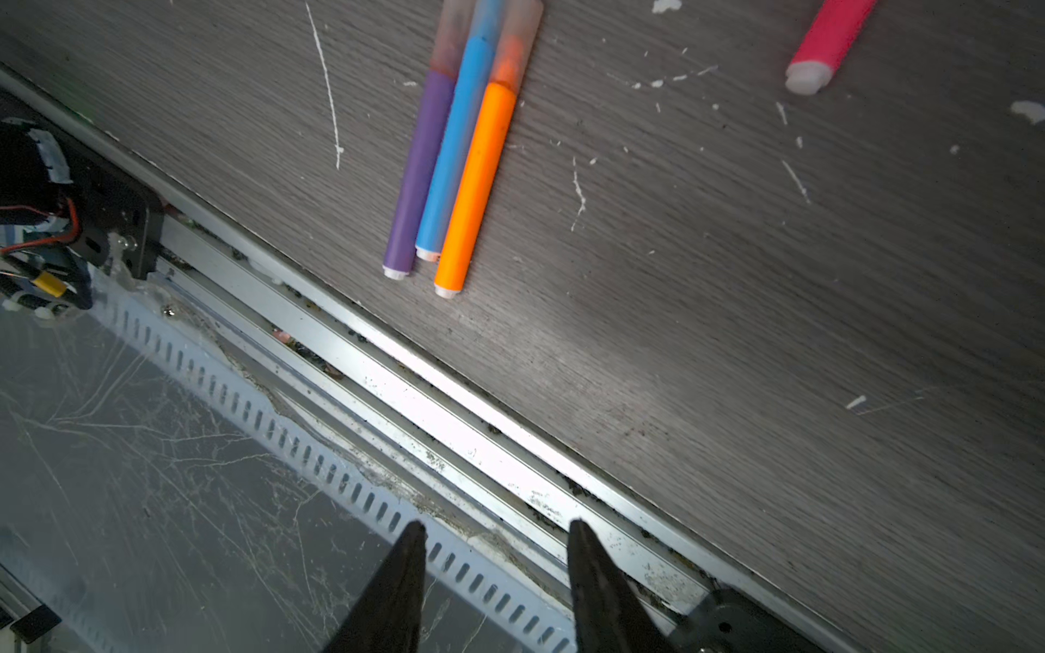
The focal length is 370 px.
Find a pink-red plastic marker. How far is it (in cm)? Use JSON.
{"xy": [836, 28], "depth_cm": 13.0}
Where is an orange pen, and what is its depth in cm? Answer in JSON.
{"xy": [462, 221], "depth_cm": 18.4}
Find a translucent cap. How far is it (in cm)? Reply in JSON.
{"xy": [452, 35], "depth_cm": 17.2}
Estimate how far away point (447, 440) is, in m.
0.228
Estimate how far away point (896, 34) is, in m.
0.136
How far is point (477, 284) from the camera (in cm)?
20.4
